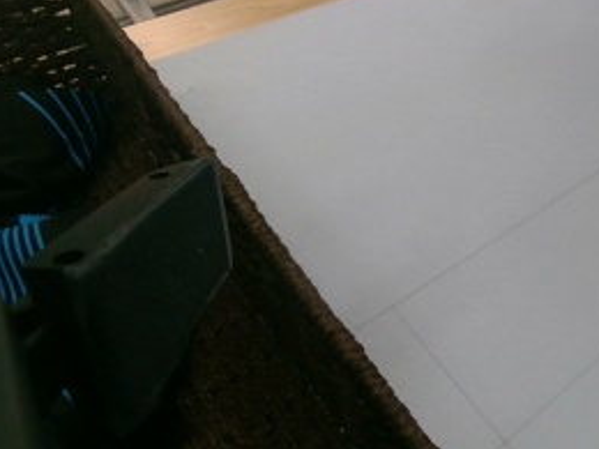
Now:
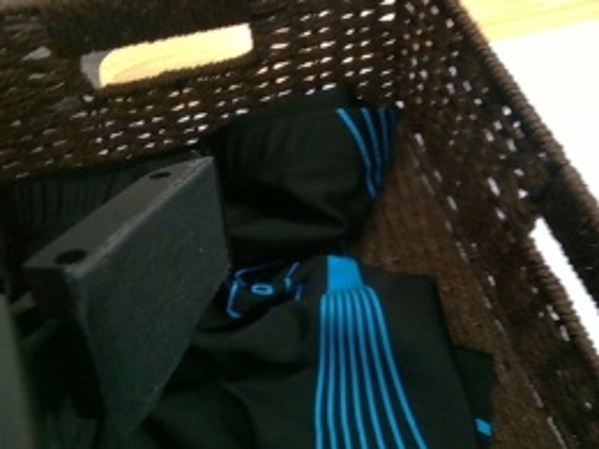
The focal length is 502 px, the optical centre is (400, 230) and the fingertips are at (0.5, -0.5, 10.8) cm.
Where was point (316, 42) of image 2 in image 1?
out of view
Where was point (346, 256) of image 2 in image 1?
[42, 213]
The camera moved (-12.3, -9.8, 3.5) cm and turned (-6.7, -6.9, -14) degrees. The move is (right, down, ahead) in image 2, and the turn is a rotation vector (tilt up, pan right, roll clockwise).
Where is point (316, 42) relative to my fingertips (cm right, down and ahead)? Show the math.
In image 1: out of view, so can't triangulate
Depth by eye ≈ 27.2 cm
Right of the camera = (x - centre x) × depth / focal length = (316 - 400) × 27.2 / 502 = -4.6 cm
Down from the camera = (y - centre y) × depth / focal length = (42 - 230) × 27.2 / 502 = -10.2 cm
Offset = (right, down, depth) - fingertips = (-4.6, -10.2, 27.2) - (0.5, -0.5, 10.8) = (-5.1, -9.7, 16.4) cm
Would the fingertips close on that exact spot? no
